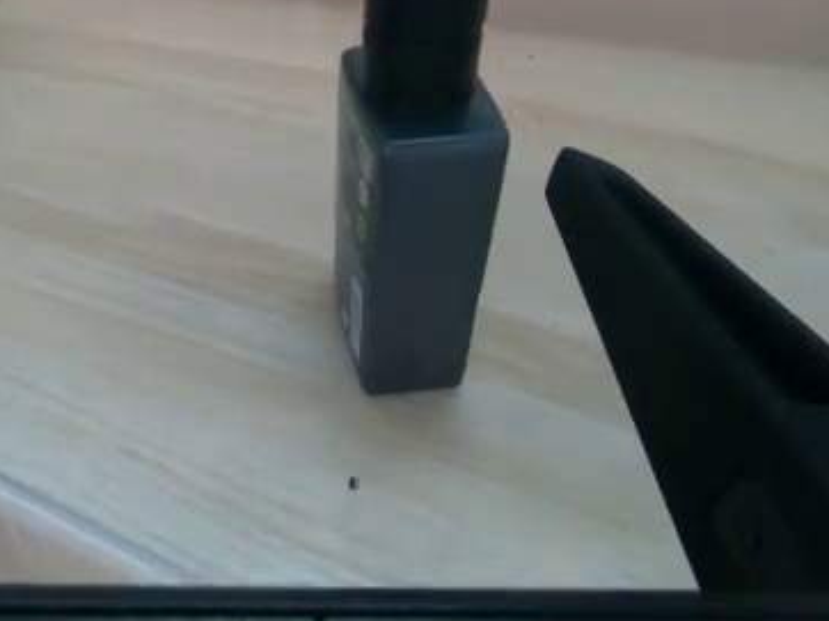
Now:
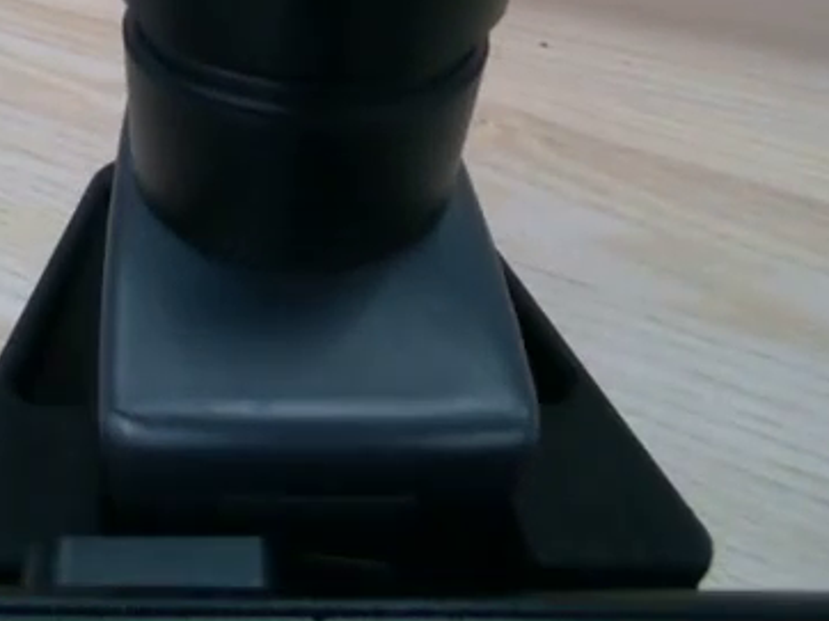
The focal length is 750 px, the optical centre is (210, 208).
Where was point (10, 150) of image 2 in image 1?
[184, 137]
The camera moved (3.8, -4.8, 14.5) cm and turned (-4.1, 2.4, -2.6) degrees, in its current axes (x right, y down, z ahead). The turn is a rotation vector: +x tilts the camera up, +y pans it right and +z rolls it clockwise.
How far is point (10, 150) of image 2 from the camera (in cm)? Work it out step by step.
In image 1: (184, 137)
Lens distortion: small
Without the rotation = (184, 137) rotated by (4.1, -2.4, 2.6) degrees = (157, 80)
Shift in x = 157 - 10 = 147 px
Pixels from centre = 157 - 210 = -53 px
Depth = (focal length * move right - pixels from centre * move ahead) / shift = (750 * 3.8 - (-53) * 14.5) / 147 = (2850 - (-768.5)) / 147 = 3618.5 / 147 = 24.6 cm
